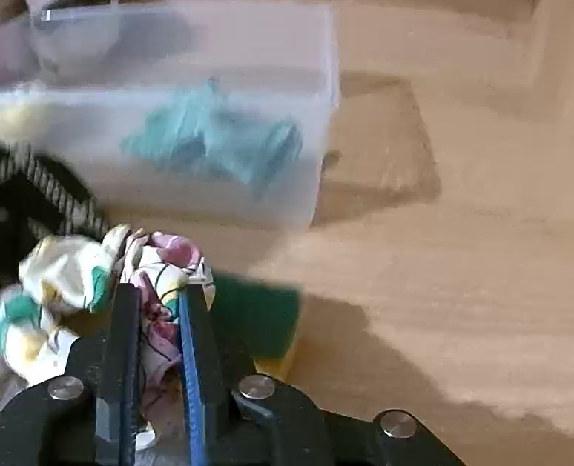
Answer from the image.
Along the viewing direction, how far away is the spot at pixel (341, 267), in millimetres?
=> about 224 millimetres
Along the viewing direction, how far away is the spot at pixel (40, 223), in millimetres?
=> about 203 millimetres
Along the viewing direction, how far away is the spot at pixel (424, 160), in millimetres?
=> about 293 millimetres
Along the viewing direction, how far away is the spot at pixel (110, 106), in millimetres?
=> about 196 millimetres
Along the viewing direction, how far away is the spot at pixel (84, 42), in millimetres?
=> about 324 millimetres
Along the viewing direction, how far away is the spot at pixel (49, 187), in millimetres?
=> about 210 millimetres
